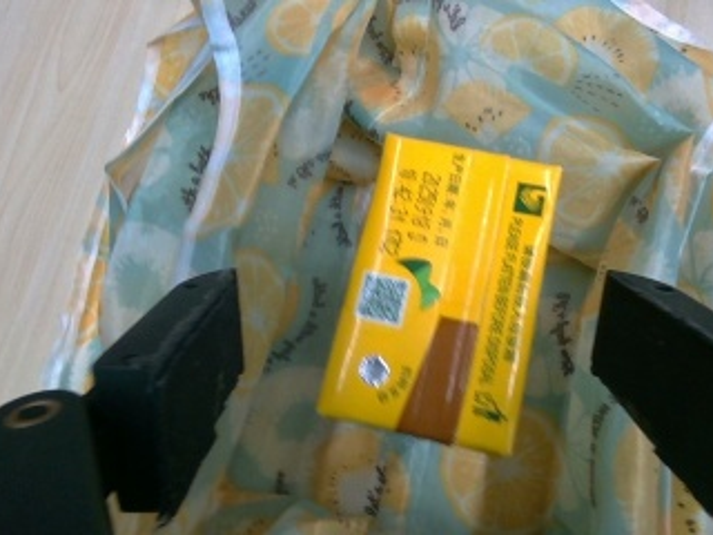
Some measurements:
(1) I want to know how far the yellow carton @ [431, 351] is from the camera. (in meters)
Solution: 0.098 meters.
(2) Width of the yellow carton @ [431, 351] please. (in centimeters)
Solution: 3.8 centimeters.
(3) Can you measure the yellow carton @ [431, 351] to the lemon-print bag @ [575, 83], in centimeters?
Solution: 12.2 centimeters.
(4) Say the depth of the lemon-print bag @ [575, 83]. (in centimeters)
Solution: 16.8 centimeters.
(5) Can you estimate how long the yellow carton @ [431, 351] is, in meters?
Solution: 0.061 meters.
